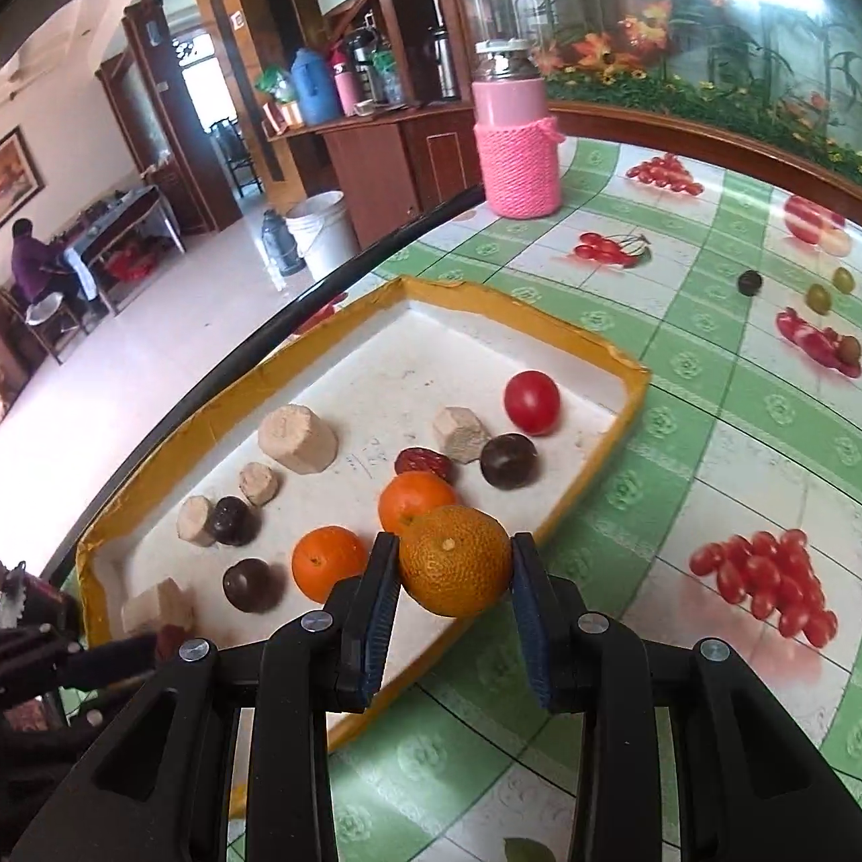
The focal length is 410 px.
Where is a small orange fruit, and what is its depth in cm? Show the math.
Pixel: (413, 493)
Edges: (379, 517), (443, 479)
Apparent span = sqrt((443 - 379)^2 + (517 - 479)^2) = 74 px
Real span ≈ 3.2 cm
Distance from the camera = focal length * real span / apparent span = 410 * 3.2 / 74 = 17.7 cm
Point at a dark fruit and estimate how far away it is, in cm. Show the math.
Pixel: (510, 457)
Edges: (480, 467), (537, 455)
Apparent span = sqrt((537 - 480)^2 + (467 - 455)^2) = 58 px
Real span ≈ 2.6 cm
Distance from the camera = focal length * real span / apparent span = 410 * 2.6 / 58 = 18.4 cm
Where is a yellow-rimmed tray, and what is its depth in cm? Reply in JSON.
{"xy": [413, 348], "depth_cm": 26.7}
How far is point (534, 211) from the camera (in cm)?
35.3
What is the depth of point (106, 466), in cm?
141.2
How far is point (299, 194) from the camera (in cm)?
172.3
